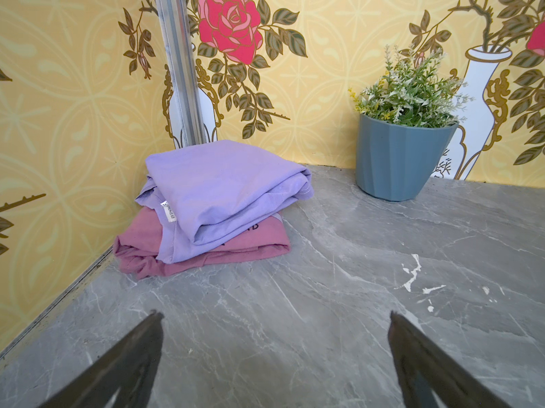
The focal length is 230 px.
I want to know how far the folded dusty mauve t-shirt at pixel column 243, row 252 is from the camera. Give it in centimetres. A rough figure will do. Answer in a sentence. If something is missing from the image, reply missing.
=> It's 29 cm away.
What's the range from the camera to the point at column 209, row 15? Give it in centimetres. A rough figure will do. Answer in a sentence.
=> The point at column 209, row 15 sits about 42 cm away.
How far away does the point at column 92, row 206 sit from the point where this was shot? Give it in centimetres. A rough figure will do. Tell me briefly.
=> Looks like 32 cm.
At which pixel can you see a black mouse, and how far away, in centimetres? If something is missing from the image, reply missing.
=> missing
